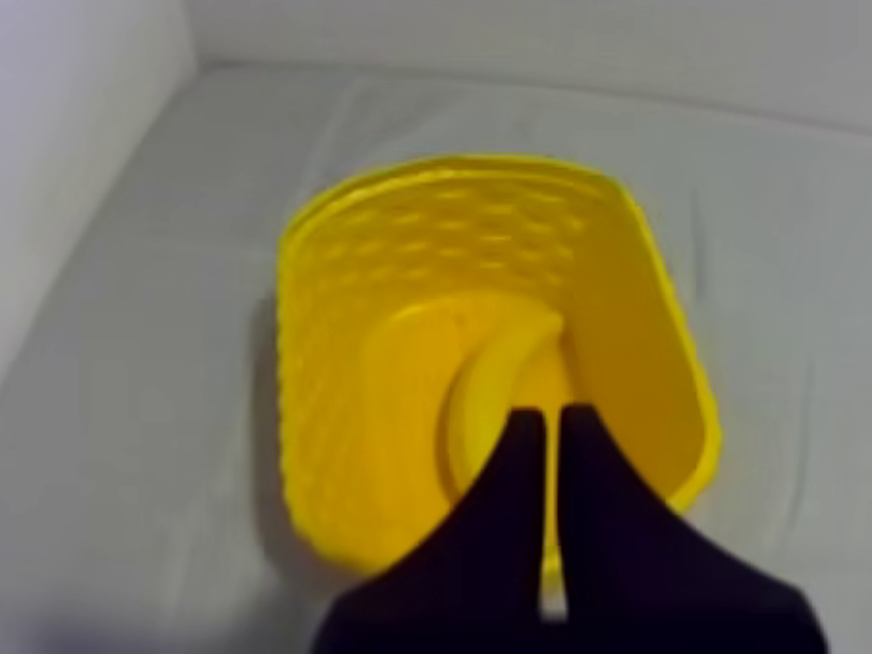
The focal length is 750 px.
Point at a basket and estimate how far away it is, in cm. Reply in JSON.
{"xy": [350, 315], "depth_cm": 44.4}
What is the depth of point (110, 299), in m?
0.486
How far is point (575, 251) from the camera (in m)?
0.446
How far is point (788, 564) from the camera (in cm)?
39.8
